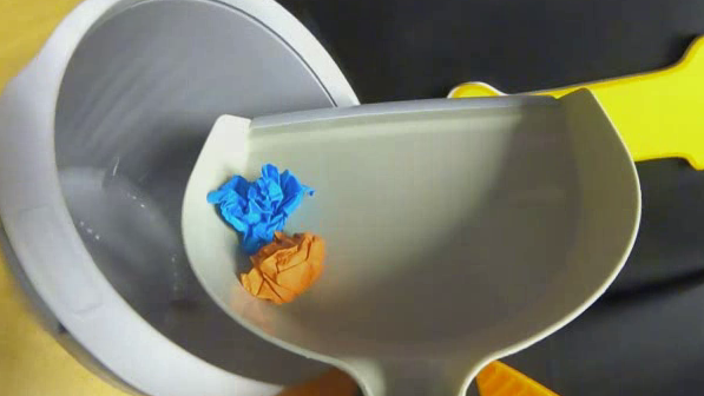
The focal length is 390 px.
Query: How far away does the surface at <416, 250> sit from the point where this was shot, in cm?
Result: 16.3
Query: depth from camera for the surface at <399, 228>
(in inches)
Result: 6.7
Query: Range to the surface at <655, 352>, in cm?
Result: 38.4
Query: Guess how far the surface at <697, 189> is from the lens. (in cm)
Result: 28.6
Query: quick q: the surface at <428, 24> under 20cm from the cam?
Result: nope
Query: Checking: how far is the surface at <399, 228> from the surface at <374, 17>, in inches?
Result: 9.5
